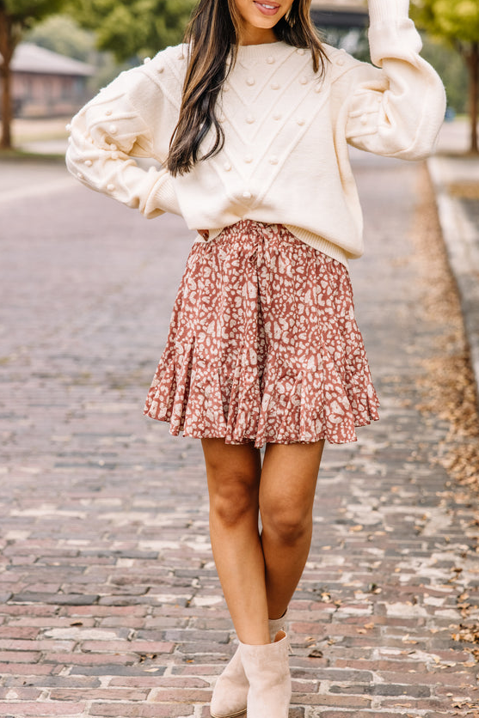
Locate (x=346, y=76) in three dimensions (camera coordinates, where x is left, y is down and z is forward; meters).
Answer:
(-0.28, -0.74, 2.77)

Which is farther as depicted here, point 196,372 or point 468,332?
point 468,332

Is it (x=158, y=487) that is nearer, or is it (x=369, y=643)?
(x=369, y=643)

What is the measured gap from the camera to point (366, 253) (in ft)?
41.5

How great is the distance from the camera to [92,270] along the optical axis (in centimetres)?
1117

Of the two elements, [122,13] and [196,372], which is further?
[122,13]

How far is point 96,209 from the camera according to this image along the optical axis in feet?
58.7

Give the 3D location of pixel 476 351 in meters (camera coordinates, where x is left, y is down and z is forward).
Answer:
(-1.56, -0.05, 7.02)

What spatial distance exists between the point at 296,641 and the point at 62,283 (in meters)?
7.28

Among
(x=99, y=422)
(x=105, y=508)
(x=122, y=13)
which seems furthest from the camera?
(x=122, y=13)

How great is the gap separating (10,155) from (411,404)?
25.6m

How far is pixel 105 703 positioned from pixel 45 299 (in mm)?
6730

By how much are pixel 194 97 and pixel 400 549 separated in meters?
2.25

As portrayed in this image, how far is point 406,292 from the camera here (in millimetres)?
10076

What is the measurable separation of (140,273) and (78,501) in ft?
21.2

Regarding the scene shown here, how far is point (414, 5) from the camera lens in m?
27.9

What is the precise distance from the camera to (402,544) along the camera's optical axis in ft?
14.1

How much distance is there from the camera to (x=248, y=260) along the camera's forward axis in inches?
107

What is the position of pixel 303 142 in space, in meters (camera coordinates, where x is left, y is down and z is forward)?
(-0.16, -0.55, 2.69)

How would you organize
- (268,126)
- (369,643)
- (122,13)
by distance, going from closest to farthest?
(268,126)
(369,643)
(122,13)

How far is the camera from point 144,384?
6776mm

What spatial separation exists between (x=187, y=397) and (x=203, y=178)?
0.58 metres

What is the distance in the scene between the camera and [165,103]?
285cm
